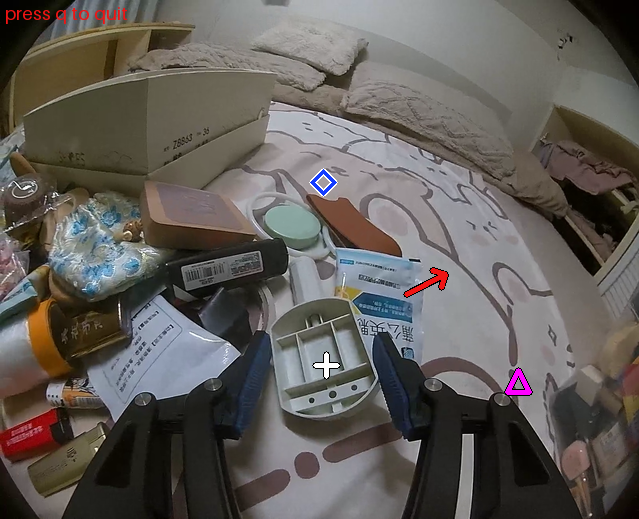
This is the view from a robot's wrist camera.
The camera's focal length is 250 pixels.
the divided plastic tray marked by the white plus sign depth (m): 0.12
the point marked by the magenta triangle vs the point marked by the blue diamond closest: point marked by the magenta triangle
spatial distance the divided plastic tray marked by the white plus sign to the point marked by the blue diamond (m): 0.25
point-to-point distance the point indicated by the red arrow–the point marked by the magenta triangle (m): 0.14
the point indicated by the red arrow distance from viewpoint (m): 0.23
